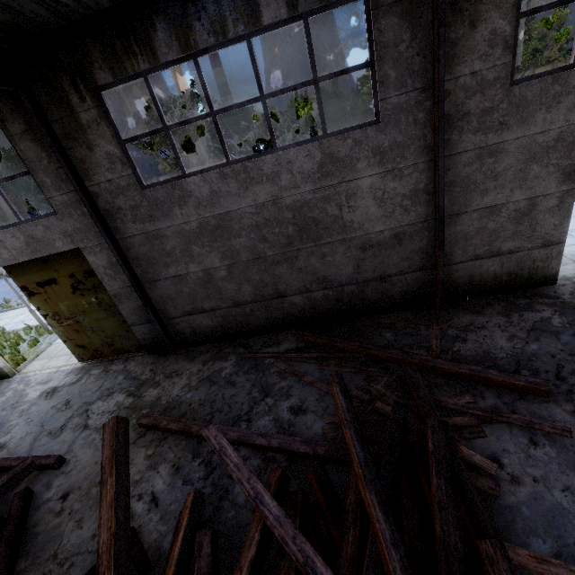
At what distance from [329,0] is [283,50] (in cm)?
9404

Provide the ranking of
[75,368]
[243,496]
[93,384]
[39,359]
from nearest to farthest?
[243,496]
[93,384]
[75,368]
[39,359]

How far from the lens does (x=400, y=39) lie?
525 centimetres

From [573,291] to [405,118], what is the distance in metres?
6.02

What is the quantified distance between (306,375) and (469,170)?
587cm

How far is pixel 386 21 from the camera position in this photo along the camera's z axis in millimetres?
5145

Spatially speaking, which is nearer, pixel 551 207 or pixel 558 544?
pixel 558 544

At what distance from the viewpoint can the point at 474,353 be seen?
6.29 m

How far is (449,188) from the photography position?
6469 millimetres

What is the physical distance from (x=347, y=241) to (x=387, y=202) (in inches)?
50.3

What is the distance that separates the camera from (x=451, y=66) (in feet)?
17.7

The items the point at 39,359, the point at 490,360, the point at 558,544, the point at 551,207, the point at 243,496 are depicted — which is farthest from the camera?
the point at 39,359

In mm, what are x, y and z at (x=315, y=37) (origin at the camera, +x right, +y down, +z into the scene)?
(7500, -66307, 76188)

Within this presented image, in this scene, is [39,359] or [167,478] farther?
[39,359]

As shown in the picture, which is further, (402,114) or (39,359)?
(39,359)

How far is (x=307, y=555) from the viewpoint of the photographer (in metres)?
3.12

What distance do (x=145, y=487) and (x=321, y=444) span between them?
11.6 ft

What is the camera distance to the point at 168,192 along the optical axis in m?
6.86

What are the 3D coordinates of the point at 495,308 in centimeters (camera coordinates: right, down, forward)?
(529, 54, 731)

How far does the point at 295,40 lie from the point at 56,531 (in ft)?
327

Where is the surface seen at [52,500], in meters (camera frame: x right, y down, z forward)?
(-4.76, 4.32, 5.82)

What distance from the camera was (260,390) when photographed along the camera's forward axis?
695cm

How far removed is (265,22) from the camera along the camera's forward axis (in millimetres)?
5242
